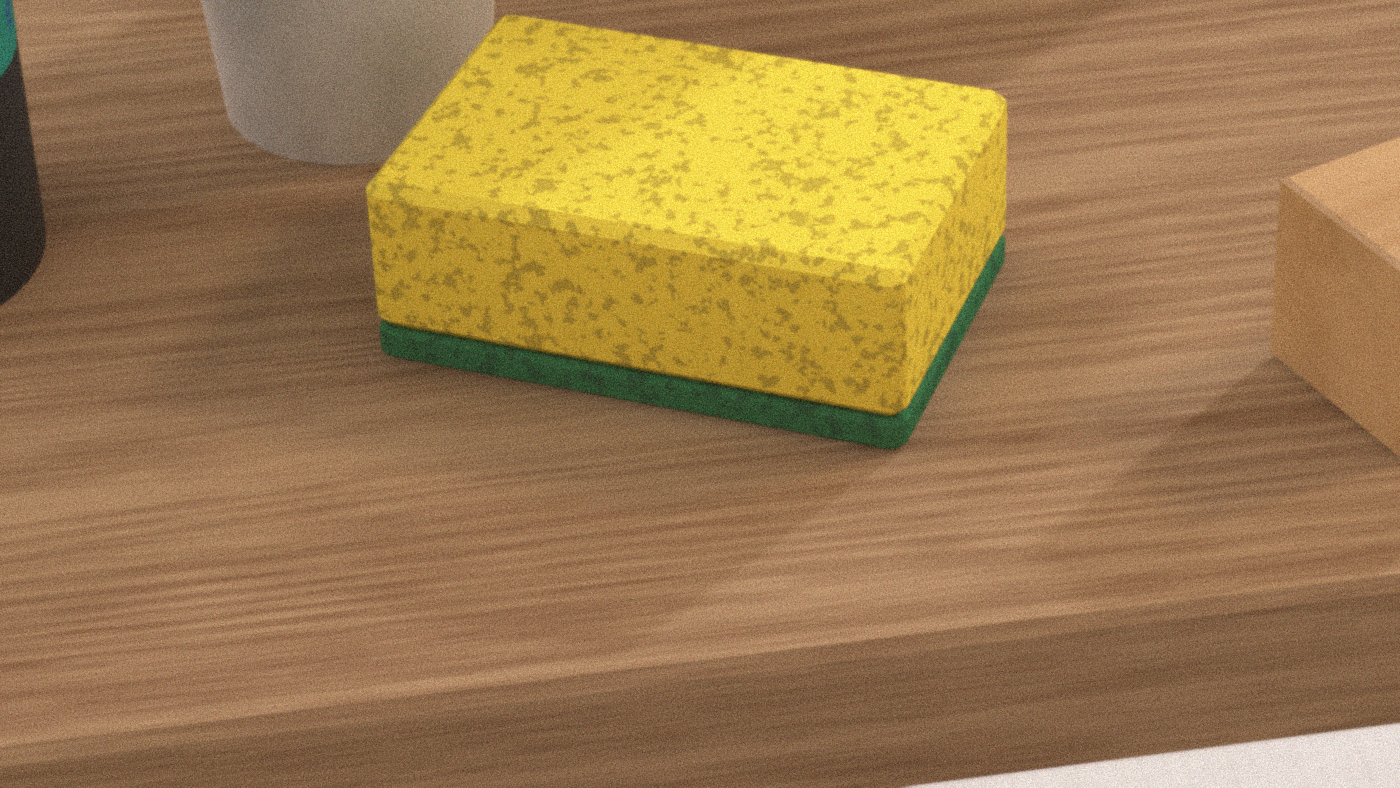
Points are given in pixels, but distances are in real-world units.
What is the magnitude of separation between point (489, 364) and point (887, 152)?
73mm

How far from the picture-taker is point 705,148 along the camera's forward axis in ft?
2.168

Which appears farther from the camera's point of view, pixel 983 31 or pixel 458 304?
pixel 983 31

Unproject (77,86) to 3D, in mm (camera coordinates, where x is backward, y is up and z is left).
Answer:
(-749, 56, 114)

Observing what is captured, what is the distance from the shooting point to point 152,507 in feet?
2.110

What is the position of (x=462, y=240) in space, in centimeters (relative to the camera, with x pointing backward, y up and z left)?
(-65.4, 2.5, 3.8)

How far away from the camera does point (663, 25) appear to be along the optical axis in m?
0.760

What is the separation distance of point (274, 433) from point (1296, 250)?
16.6 centimetres

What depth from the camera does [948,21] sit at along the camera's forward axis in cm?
75.8

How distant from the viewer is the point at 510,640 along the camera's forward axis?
61.3cm

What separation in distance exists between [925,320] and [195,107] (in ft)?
0.537

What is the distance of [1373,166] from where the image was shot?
64.8 centimetres

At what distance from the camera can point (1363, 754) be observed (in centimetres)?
193.4

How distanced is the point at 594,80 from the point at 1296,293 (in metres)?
0.121

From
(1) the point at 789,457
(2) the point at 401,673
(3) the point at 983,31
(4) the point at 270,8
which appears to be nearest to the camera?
(2) the point at 401,673

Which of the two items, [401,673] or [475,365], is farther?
[475,365]

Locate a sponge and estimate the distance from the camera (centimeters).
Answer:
(693, 228), 64.2 centimeters

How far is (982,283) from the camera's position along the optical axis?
67.8 centimetres
